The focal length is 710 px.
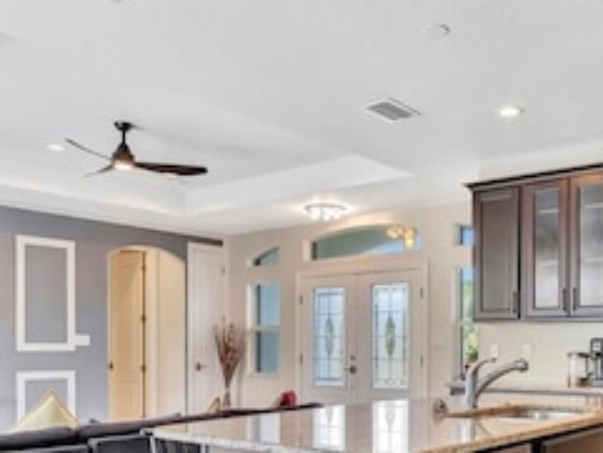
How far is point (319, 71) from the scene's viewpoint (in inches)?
160

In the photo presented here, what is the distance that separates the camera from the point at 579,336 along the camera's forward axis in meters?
5.10

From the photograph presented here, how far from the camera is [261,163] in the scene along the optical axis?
700 centimetres

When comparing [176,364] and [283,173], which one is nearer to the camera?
[283,173]

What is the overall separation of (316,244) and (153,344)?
2.36 m

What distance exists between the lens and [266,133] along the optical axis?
603 centimetres

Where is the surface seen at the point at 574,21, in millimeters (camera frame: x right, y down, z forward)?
(1264, -935, 3243)

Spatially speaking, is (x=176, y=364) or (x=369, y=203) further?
(x=176, y=364)

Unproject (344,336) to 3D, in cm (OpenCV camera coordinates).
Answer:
(51, 127, 804)

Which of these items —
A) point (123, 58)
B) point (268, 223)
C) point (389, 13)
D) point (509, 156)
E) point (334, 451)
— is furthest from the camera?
point (268, 223)

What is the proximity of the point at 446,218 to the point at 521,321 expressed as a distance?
2232 mm

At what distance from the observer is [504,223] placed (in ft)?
17.5

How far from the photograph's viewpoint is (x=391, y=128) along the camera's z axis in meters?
5.03

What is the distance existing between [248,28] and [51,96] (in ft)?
7.22

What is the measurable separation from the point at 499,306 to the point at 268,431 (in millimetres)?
3413

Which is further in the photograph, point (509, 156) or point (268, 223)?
point (268, 223)

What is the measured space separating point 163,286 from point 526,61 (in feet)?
20.7

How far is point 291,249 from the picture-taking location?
874 cm

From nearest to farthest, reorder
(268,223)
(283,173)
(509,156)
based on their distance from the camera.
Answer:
1. (509,156)
2. (283,173)
3. (268,223)

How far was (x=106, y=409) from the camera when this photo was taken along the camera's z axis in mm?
8037

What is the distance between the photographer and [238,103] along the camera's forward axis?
15.4 ft

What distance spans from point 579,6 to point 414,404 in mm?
1907

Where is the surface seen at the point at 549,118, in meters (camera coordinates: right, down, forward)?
(1.64, -0.70, 4.57)
